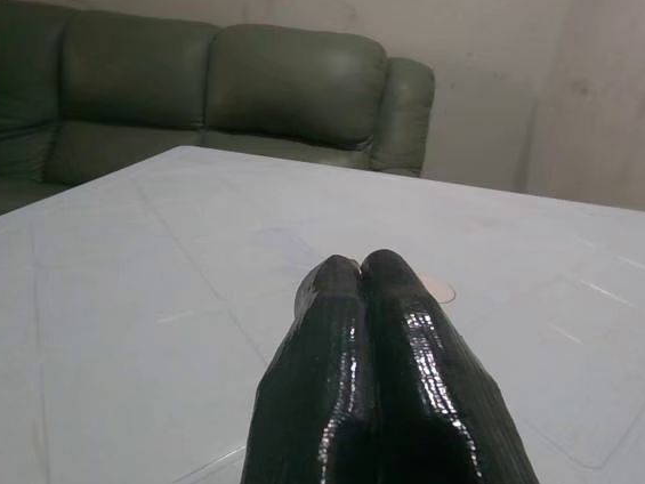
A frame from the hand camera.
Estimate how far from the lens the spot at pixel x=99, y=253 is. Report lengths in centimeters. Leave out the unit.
36.7
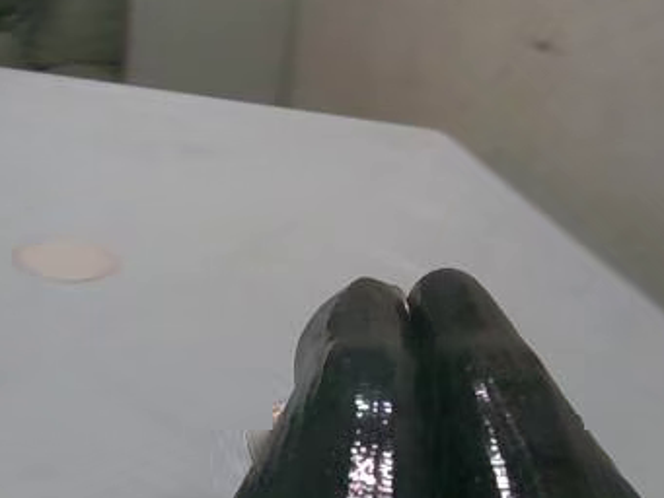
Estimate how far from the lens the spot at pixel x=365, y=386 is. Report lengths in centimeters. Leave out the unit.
7.0
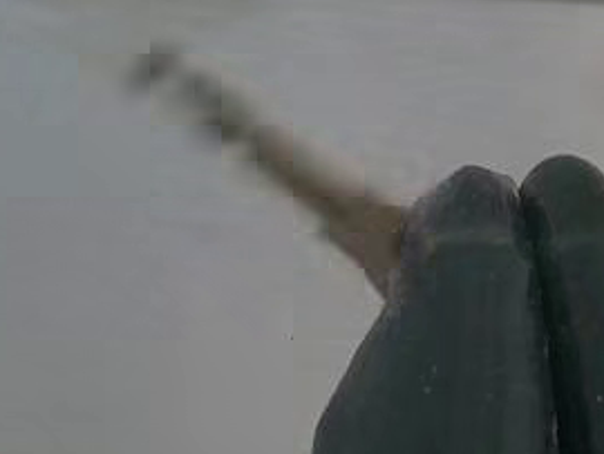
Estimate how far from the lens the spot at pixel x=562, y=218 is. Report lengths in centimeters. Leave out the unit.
8.0
